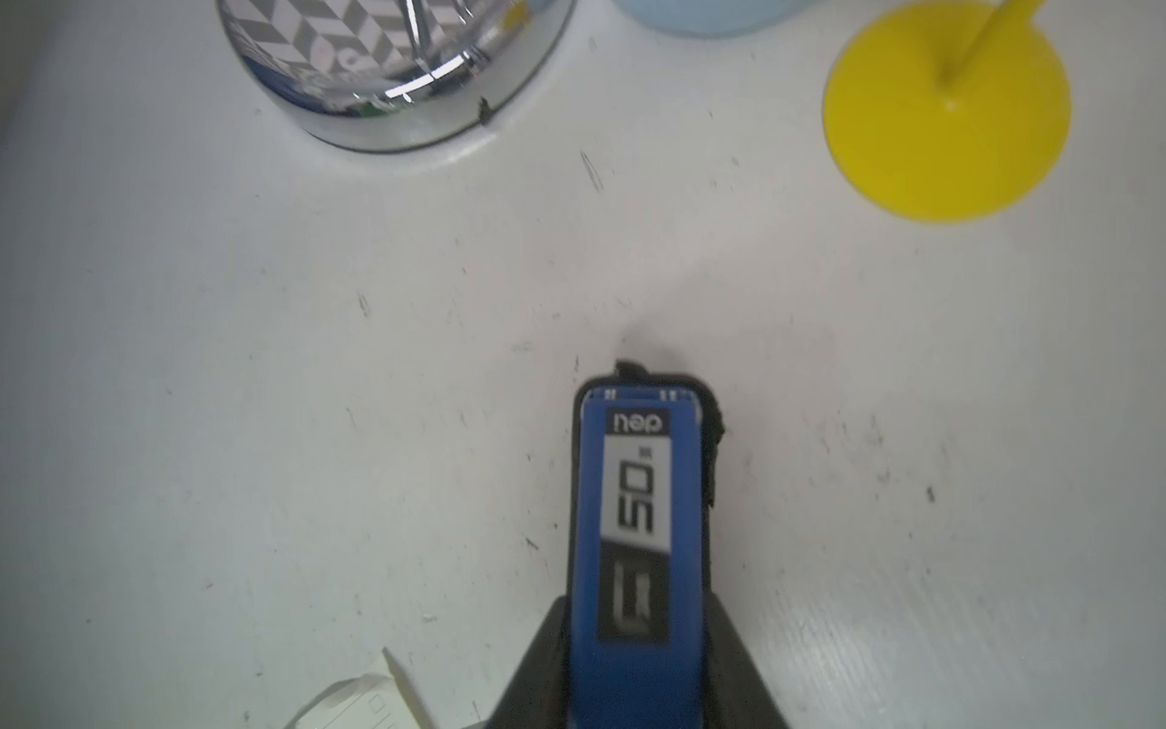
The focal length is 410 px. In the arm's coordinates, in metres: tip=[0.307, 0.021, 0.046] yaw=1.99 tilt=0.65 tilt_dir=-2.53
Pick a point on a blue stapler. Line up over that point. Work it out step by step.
Blue stapler: at (636, 480)
Going straight down, the gripper lands at: (628, 613)
Offset right in the image ≈ 0.004 m
Offset up in the image ≈ 0.029 m
Image right, in the arm's axes = (cos(yaw), sin(yaw)) = (cos(1.99), sin(1.99)) = (-0.407, 0.913)
Image up, in the arm's axes = (-sin(yaw), cos(yaw)) = (-0.913, -0.407)
Move = offset right × image right + offset up × image up = 0.004 × (-0.407, 0.913) + 0.029 × (-0.913, -0.407) = (-0.028, -0.008) m
Target = tip + move = (0.307, 0.021) + (-0.028, -0.008) = (0.279, 0.013) m
Length of the move = √((-0.028)² + (-0.008)²) = 0.029 m
Lined up already (within 0.02 m)? 0.029 ≥ 0.02, so no
